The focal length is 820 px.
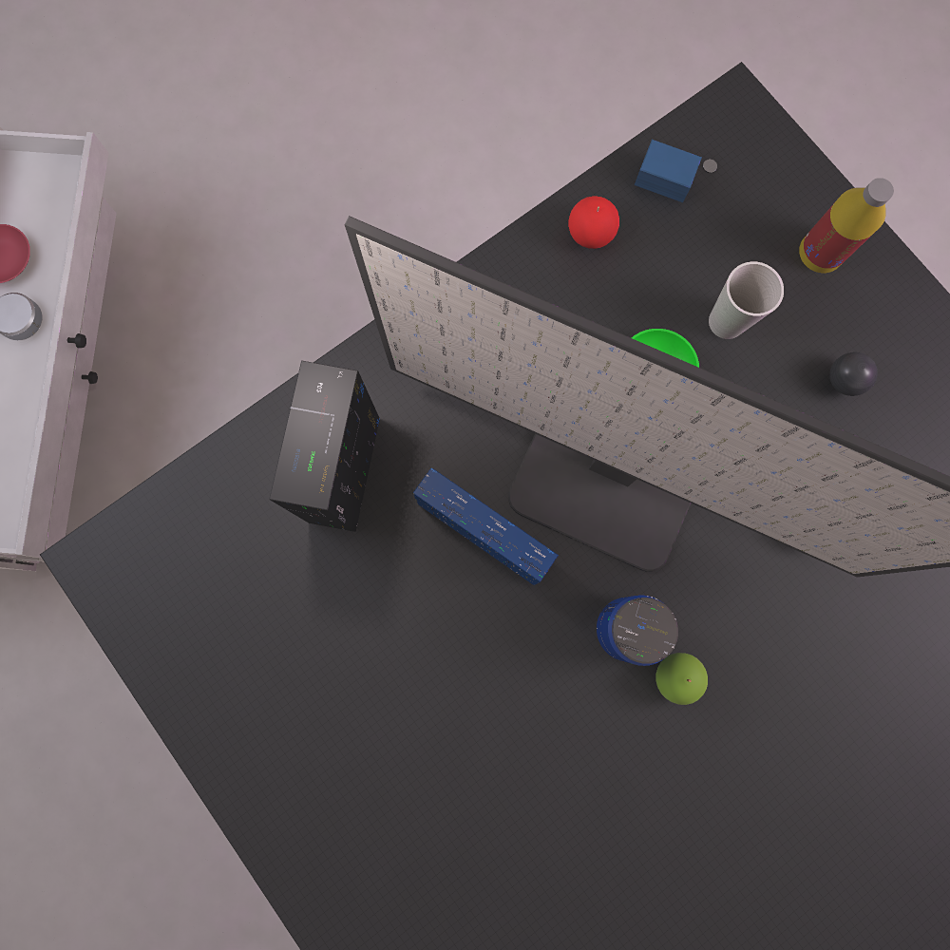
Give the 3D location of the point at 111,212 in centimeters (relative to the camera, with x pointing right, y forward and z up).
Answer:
(-82.4, 186.6, 59.6)

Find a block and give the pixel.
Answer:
(668, 171)

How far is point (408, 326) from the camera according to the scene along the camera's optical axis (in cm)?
79.4

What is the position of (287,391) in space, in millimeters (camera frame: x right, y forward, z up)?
(-249, 1092, 110)

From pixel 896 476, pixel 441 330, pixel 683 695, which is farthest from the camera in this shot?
pixel 683 695

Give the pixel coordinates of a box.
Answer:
(484, 527)

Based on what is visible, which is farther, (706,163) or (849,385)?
(706,163)

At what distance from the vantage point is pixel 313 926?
3.210 ft

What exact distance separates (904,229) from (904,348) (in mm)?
1093

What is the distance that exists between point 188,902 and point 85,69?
6.496 feet

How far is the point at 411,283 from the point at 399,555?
460mm

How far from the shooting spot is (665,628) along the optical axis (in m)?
0.93

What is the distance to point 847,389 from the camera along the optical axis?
105.7 cm

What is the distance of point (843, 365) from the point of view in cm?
105.4

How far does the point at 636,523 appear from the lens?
1.05m

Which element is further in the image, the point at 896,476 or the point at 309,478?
the point at 309,478

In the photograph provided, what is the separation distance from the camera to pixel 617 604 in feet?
3.15

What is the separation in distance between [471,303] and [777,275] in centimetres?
51.6

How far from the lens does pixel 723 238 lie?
1133 millimetres
